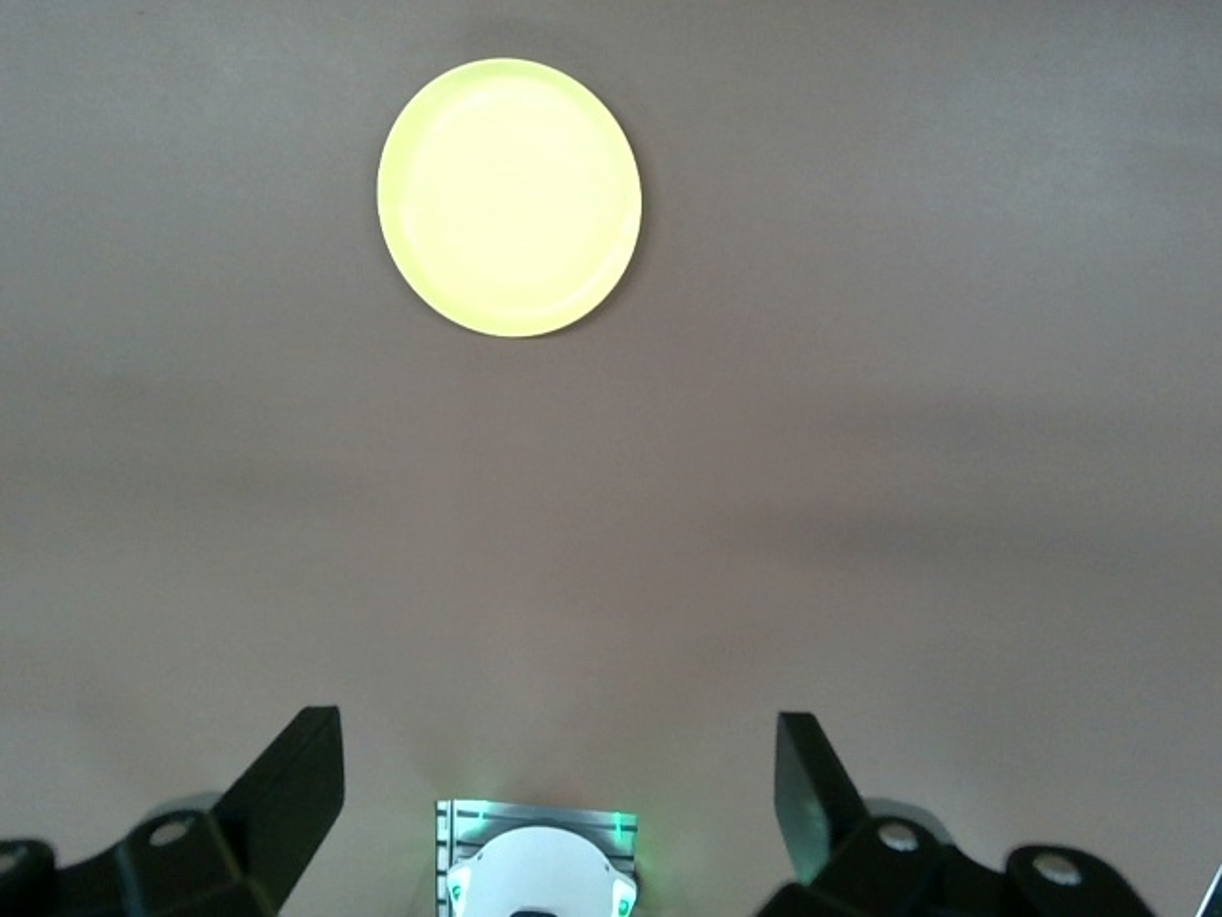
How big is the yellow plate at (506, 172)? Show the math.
Actual span ≈ 18.5 cm
Edge pixels: (509, 60), (509, 335)
Apparent span = 335 - 60 = 275 px
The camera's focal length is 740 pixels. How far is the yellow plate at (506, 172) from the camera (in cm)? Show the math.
Distance = focal length · actual span / apparent span = 740 · 18.5 / 275 = 49.8 cm
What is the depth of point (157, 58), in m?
0.50
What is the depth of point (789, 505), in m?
0.60
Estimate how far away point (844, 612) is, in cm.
63.2
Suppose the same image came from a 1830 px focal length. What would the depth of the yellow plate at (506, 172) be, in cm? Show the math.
Distance = focal length · actual span / apparent span = 1830 · 18.5 / 275 = 123.1 cm
